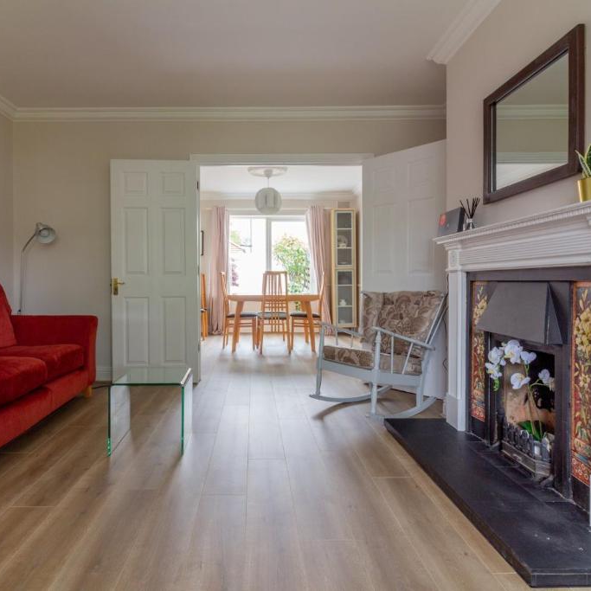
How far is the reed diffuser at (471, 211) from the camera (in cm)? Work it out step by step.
Opposite edges: (470, 197), (470, 229)
Physical size ≈ 19.6 cm
Size in pixels = 229 - 197 = 32 px
Focal length ≈ 480 px
Distance from the camera = focal length * physical size / size in pixels = 480 * 19.6 / 32 = 294.0 cm
